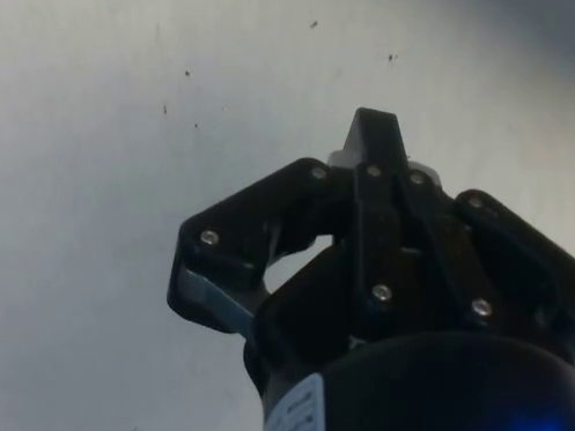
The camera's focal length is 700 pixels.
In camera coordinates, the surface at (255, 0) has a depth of 370 mm.
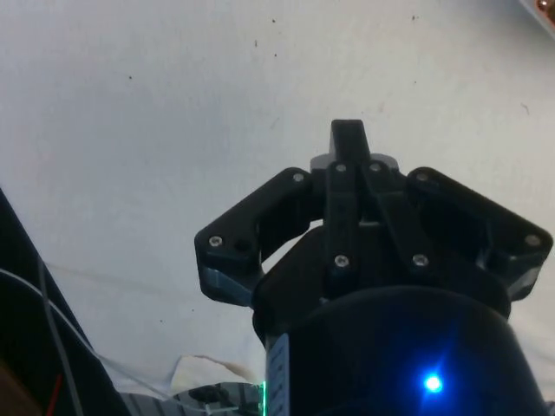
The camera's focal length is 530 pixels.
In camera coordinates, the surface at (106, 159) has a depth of 532 mm.
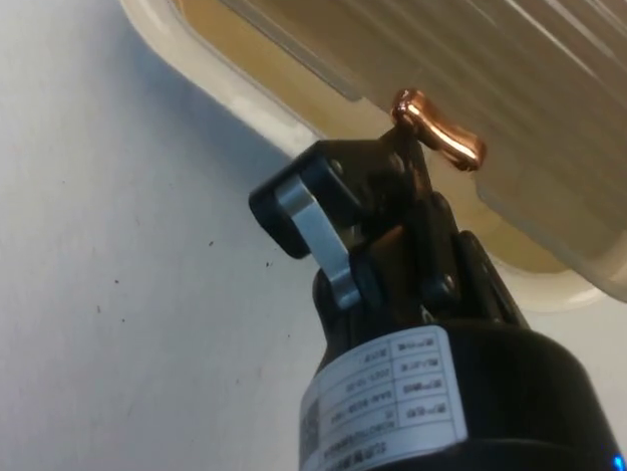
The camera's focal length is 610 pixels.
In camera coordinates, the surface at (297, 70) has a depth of 438 mm.
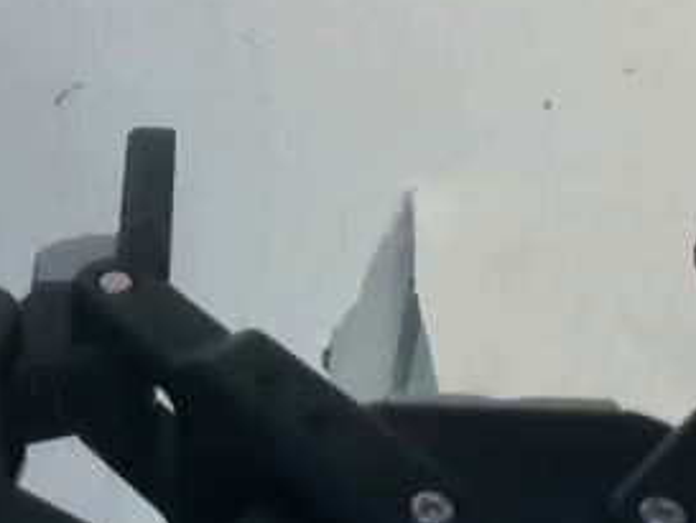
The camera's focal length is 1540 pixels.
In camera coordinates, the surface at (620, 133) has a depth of 655 mm.
